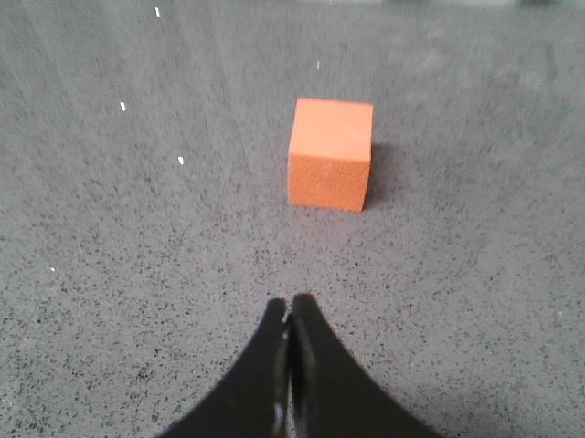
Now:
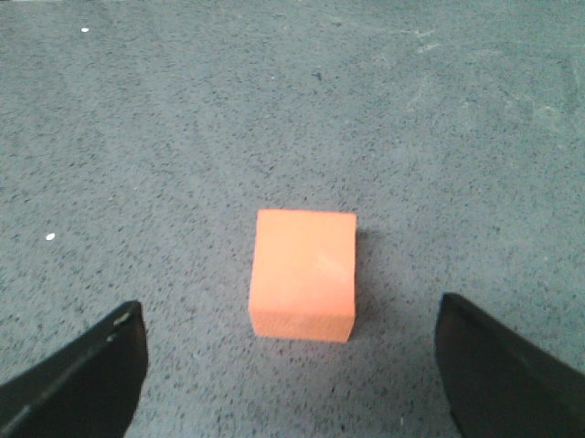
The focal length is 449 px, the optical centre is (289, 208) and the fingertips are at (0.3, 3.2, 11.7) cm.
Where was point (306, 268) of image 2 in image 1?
[333, 132]
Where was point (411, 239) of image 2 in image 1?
[417, 151]
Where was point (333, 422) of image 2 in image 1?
[348, 259]
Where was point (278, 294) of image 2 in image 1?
[310, 146]
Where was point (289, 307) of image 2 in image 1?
[319, 155]
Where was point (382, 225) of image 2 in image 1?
[394, 141]
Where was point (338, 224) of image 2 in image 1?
[359, 110]
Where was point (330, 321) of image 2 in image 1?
[350, 171]
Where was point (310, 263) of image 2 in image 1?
[337, 130]
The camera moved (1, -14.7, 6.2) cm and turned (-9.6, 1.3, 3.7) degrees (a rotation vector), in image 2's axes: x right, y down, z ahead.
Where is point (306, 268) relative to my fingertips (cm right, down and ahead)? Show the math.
In image 1: (333, 132)
Lens distortion: small
Corrected for the turn = (333, 132) rotated by (9.6, -1.3, -3.7) degrees = (317, 49)
Disparity in y = 49 - 268 = -219 px
Pixels from centre = 49 - 208 = -159 px
Depth = (focal length * move down - pixels from centre * move ahead) / disparity = (449 * (-14.7) - (-159) * 6.2) / (-219) = (-6600.3 - (-985.8)) / (-219) = -5614.5 / (-219) = 25.6 cm
Right of the camera = (x - centre x) * depth / focal length = (306 - 289) * 25.6 / 449 = 1.0 cm
Down from the camera = (y - centre y) * depth / focal length = (268 - 208) * 25.6 / 449 = 3.4 cm
Offset = (right, down, depth) - fingertips = (1.0, 3.4, 25.6) - (0.3, 3.2, 11.7) = (0.7, 0.2, 13.9) cm
Would the fingertips close on that exact spot? no
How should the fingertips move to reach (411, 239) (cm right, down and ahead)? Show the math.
In image 1: (417, 151)
Lens distortion: small
Corrected for the turn = (417, 151) rotated by (9.6, -1.3, -3.7) degrees = (404, 65)
Disparity in y = 65 - 239 = -174 px
Pixels from centre = 65 - 208 = -143 px
Depth = (focal length * move down - pixels from centre * move ahead) / disparity = (449 * (-14.7) - (-143) * 6.2) / (-174) = (-6600.3 - (-886.6)) / (-174) = -5713.7 / (-174) = 32.8 cm
Right of the camera = (x - centre x) * depth / focal length = (411 - 289) * 32.8 / 449 = 8.9 cm
Down from the camera = (y - centre y) * depth / focal length = (239 - 208) * 32.8 / 449 = 2.3 cm
Offset = (right, down, depth) - fingertips = (8.9, 2.3, 32.8) - (0.3, 3.2, 11.7) = (8.6, -0.9, 21.1) cm
Would the fingertips close on that exact spot? no
